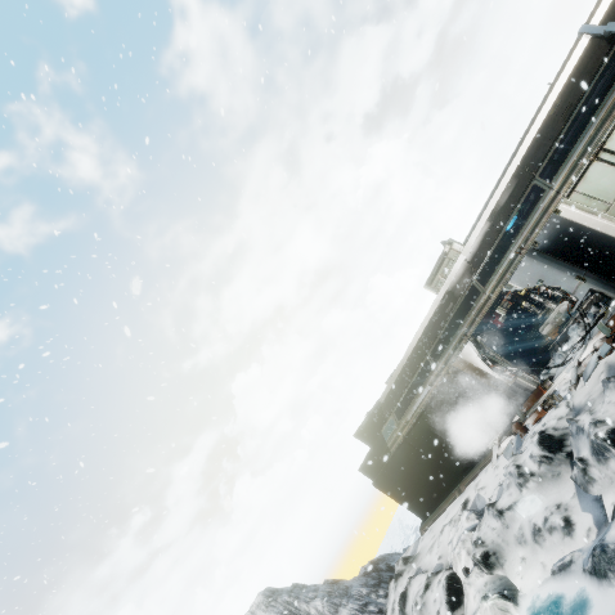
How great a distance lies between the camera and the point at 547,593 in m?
9.15

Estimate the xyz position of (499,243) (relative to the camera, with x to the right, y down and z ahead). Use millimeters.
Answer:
(8642, -2732, 19516)

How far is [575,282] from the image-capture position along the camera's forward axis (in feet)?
40.5

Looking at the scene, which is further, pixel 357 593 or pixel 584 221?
pixel 357 593

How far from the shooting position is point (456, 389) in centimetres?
1567

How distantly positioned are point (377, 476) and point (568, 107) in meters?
15.8

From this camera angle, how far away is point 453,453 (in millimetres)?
16653

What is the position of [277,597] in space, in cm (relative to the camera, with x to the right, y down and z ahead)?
(-145, 1405, 1868)

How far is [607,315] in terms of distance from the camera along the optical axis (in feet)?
39.3

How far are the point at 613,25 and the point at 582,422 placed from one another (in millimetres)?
9792

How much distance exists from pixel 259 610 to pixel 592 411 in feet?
56.5

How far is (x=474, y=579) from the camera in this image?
36.2 ft

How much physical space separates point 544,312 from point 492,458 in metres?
9.52

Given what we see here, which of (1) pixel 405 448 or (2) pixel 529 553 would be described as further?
(1) pixel 405 448

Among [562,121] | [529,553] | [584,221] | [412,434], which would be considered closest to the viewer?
[529,553]

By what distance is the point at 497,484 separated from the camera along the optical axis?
13416mm

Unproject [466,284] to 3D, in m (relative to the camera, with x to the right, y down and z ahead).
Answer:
(6.02, -0.74, 16.25)

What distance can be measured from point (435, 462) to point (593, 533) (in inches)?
348

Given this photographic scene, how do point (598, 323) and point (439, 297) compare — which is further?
point (439, 297)

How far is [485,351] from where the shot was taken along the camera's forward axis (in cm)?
1428

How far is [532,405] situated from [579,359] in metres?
2.28

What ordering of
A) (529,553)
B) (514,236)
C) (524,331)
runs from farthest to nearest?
(524,331) → (514,236) → (529,553)

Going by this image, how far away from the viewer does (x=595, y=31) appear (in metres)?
12.5
